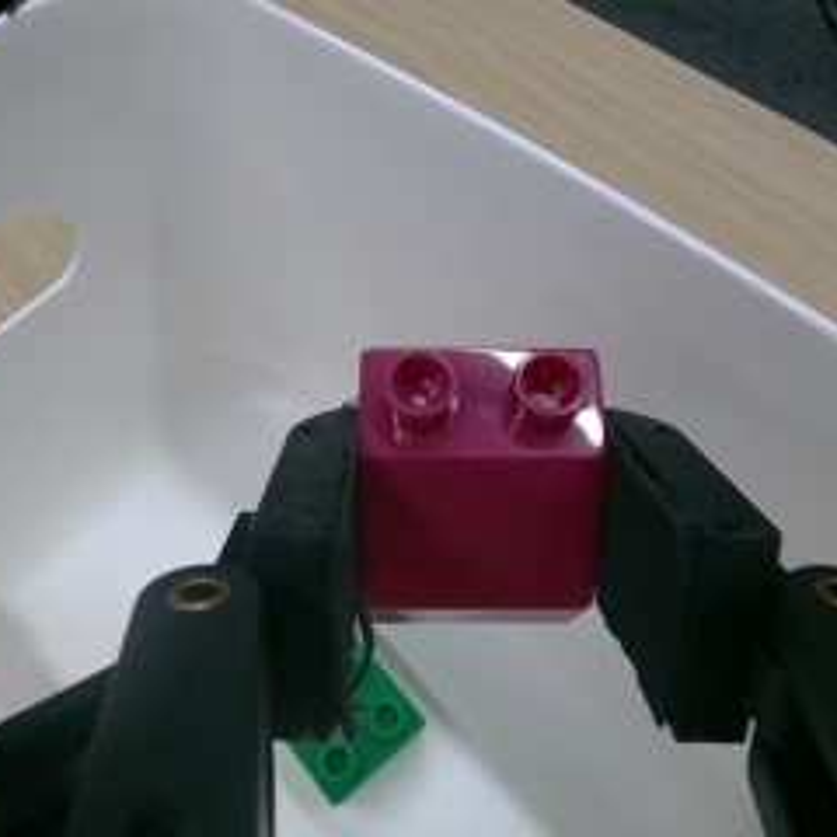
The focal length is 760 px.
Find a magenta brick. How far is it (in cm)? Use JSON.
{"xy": [479, 479], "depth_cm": 9.2}
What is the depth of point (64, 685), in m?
0.224
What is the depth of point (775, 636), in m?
0.069
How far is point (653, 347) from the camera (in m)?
0.136
